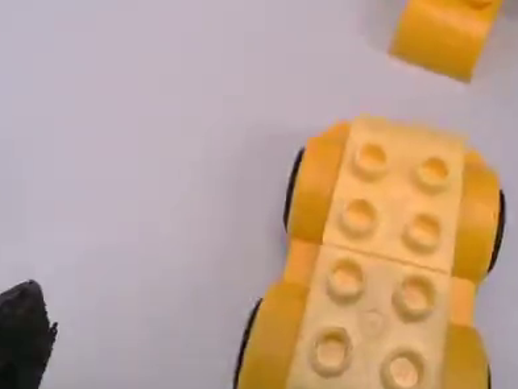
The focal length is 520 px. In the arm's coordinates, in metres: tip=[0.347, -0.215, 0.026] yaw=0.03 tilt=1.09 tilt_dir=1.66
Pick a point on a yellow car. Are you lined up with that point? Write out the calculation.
Yellow car: pixel (378, 286)
Going straight down, the gripper lands at: (311, 340)
Offset right in the image: about 0.015 m
Offset up in the image: about 0.012 m
Image right, in the arm's axes = (cos(yaw), sin(yaw)) = (cos(0.03), sin(0.03)) = (1.000, 0.030)
Image up, in the arm's axes = (-sin(yaw), cos(yaw)) = (-0.030, 1.000)
Move = offset right * image right + offset up * image up = 0.015 * (1.000, 0.030) + 0.012 * (-0.030, 1.000) = (0.015, 0.012) m
New position = tip + move = (0.347, -0.215) + (0.015, 0.012) = (0.362, -0.203) m
Length of the move = sqrt(0.015^2 + 0.012^2) = 0.019 m
Lined up (within 0.02 m)? 0.019 < 0.02, so yes
